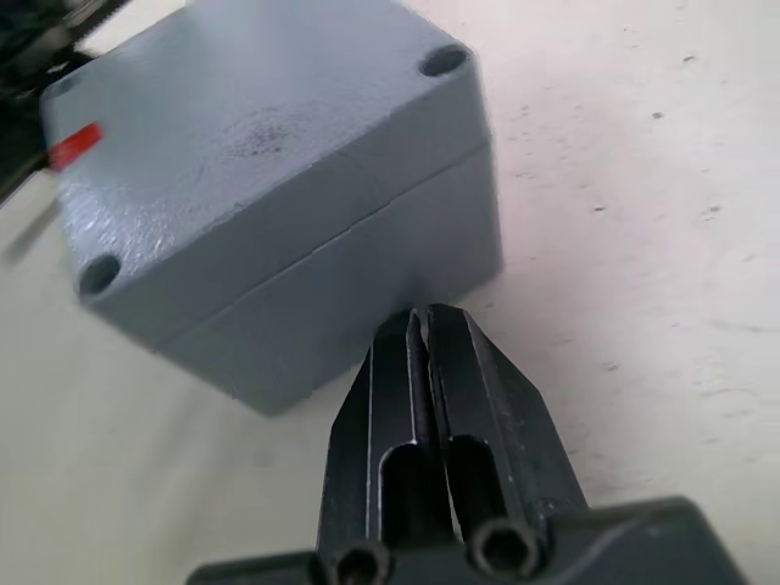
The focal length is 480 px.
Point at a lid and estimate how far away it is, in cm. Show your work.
Location: (256, 123)
Endpoints: (69, 237), (427, 22)
Apparent span = sqrt((427 - 69)^2 + (237 - 22)^2) = 418 px
Actual span: about 6.5 cm
Distance = focal length * actual span / apparent span = 480 * 6.5 / 418 = 7.5 cm
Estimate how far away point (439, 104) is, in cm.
7.1
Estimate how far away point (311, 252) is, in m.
0.076
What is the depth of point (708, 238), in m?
0.106
